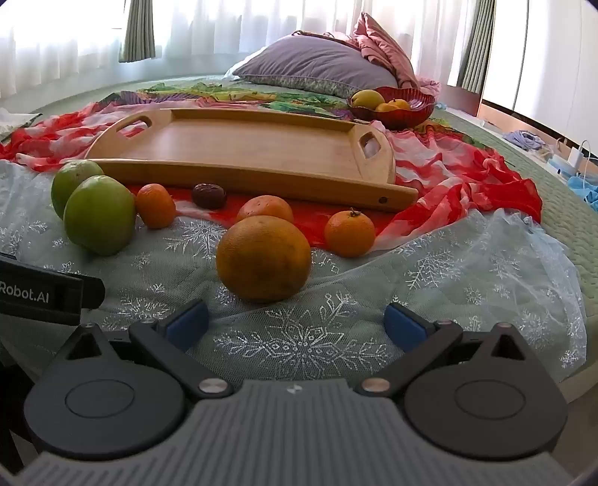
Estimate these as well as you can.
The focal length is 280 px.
### i need the depth for the large orange
Answer in a sentence.
Its depth is about 13.3 centimeters.

### How wide should I open the fingers to get around the stemmed mandarin? Tell me briefly.
3.6 centimeters wide.

### I'm about to grab the large orange. How wide is it? Tell me briefly.
Approximately 5.0 centimeters.

### Compare the depth of the stemmed mandarin and the wooden tray. Which is farther? Answer in a sentence.
That's the wooden tray.

### What's the depth to the purple pillow? Answer in a sentence.
The purple pillow sits about 90.7 centimeters away.

